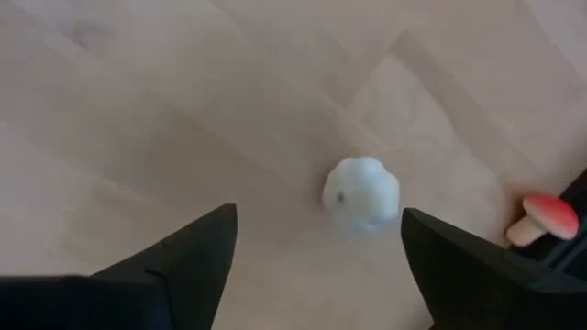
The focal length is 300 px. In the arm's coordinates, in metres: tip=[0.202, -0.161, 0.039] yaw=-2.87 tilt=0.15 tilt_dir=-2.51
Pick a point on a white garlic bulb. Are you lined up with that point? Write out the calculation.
White garlic bulb: at (360, 193)
Going straight down, the gripper lands at: (300, 172)
Gap right in the picture ≈ 0.030 m
Gap up in the picture ≈ -0.009 m
Picture right, in the arm's axes = (cos(yaw), sin(yaw)) = (cos(-2.87), sin(-2.87)) = (-0.963, -0.268)
Picture up, in the arm's axes = (-sin(yaw), cos(yaw)) = (0.268, -0.963)
Move = gap right * picture right + gap up * picture up = 0.030 * (-0.963, -0.268) + (-0.009) * (0.268, -0.963) = (-0.031, 0.001) m
Target = tip + move = (0.202, -0.161) + (-0.031, 0.001) = (0.171, -0.160) m
Length of the move = sqrt((-0.031)^2 + 0.001^2) = 0.031 m
Lined up (within 0.02 m)? 0.031 >= 0.02, so no
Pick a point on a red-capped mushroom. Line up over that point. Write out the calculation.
Red-capped mushroom: at (543, 220)
Going straight down, the gripper lands at: (300, 172)
Gap right in the picture ≈ 0.145 m
Gap up in the picture ≈ -0.033 m
Picture right, in the arm's axes = (cos(yaw), sin(yaw)) = (cos(-2.87), sin(-2.87)) = (-0.963, -0.268)
Picture up, in the arm's axes = (-sin(yaw), cos(yaw)) = (0.268, -0.963)
Move = gap right * picture right + gap up * picture up = 0.145 * (-0.963, -0.268) + (-0.033) * (0.268, -0.963) = (-0.148, -0.007) m
Target = tip + move = (0.202, -0.161) + (-0.148, -0.007) = (0.054, -0.168) m
Length of the move = sqrt((-0.148)^2 + (-0.007)^2) = 0.148 m
Lined up before the move (within 0.02 m)? 0.148 >= 0.02, so no
